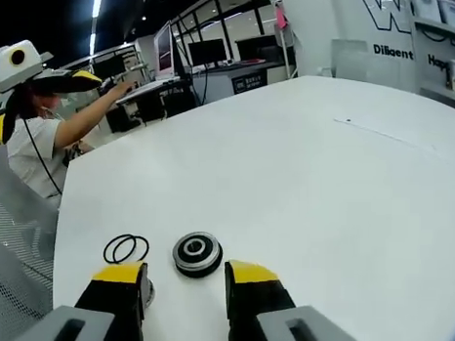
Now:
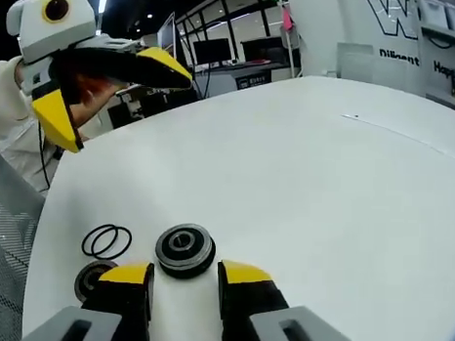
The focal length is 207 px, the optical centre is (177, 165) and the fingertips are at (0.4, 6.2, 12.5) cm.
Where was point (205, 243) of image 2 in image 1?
[214, 248]
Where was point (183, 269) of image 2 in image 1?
[196, 270]
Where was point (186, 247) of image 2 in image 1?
[199, 252]
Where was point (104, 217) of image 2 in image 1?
[120, 227]
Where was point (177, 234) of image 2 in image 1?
[190, 241]
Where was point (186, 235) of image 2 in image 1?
[198, 242]
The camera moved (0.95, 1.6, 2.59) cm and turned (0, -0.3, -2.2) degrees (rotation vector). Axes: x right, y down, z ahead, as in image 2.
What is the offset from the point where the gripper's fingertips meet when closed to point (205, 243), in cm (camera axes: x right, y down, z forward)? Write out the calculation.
Match in image 1: (214, 248)
Lens distortion: small
Corrected for the turn = (214, 248) rotated by (0, 0.3, 2.2) degrees = (212, 249)
Shift in x = 212 − 205 = 7 px, too small to triangulate
Estimated depth ≈ 13.3 cm
Right of the camera ≈ 1.9 cm
Down from the camera ≈ 5.3 cm
From the fingertips = (right, down, depth) − fingertips = (1.9, 5.3, 13.3) − (0.4, 6.2, 12.5) = (1.5, -0.9, 0.8) cm
Between the fingers? maybe
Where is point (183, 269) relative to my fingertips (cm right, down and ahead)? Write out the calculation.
Match in image 1: (196, 270)
Lens distortion: too large to triangulate
Estimated depth ≈ 12.4 cm
Right of the camera ≈ 0.4 cm
Down from the camera ≈ 6.8 cm
From the fingertips = (right, down, depth) − fingertips = (0.4, 6.8, 12.4) − (0.4, 6.2, 12.5) = (0.0, 0.6, -0.1) cm
Between the fingers? yes
